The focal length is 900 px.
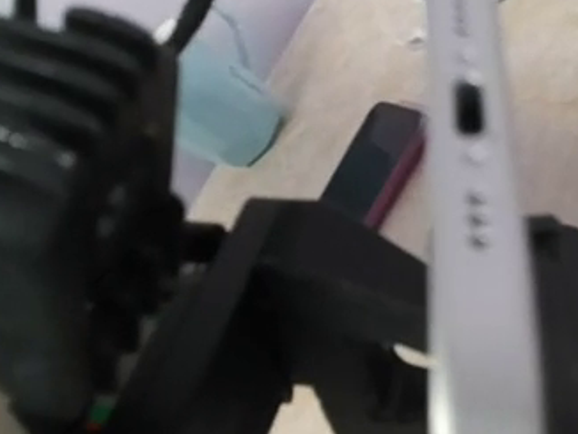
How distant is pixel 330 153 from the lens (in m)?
0.61

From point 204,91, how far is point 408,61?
6.38 inches

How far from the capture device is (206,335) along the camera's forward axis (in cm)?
16.2

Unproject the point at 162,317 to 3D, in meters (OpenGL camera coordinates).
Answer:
(-0.023, -0.019, -0.166)

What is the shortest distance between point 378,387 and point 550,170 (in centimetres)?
25.5

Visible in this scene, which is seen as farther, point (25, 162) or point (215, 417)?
point (215, 417)

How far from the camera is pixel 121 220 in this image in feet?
0.39

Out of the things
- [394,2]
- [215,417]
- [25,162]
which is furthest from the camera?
[394,2]

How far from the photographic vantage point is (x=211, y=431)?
0.16 m

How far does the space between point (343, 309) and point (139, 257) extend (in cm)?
4.9

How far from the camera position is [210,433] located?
15.9 cm

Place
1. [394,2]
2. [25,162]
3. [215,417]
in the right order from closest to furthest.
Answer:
[25,162] < [215,417] < [394,2]

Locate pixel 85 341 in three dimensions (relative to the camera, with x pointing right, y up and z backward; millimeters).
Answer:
(-27, -17, -120)

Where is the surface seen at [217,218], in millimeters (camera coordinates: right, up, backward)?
(-57, -1, -725)

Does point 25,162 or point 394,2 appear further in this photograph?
point 394,2

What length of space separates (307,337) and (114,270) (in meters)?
0.06

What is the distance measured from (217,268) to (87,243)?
2.61 inches

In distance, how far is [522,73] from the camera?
467 mm

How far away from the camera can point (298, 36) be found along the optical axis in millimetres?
774

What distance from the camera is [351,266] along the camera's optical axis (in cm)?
17.0

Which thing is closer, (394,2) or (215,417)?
(215,417)

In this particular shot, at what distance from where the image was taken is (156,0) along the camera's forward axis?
787 mm
